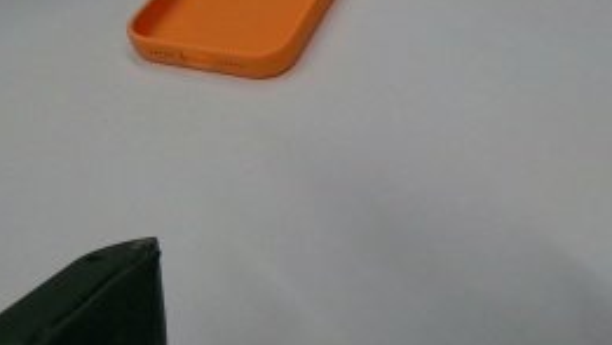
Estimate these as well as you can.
Find the distance between the point at column 366, row 80 and the orange case at column 245, row 5.
=> 0.08 meters
What's the camera depth reading for the orange case at column 245, row 5?
=> 0.24 meters
What's the camera's distance to the point at column 578, row 3?
=> 0.21 meters
Can you tell me which is farther away, the point at column 366, row 80 or the point at column 359, row 245?
=> the point at column 366, row 80
Tell me the depth offset from the point at column 343, row 22 to the point at column 3, row 19.
=> 0.04 meters
Based on this photo, what's the distance between the point at column 359, row 245 and the point at column 383, row 228?
=> 0.01 meters
From where this photo was taken, how far away is the point at column 172, row 261?
=> 0.16 meters
How far does the camera sit from the point at column 383, row 228?
=> 0.15 meters
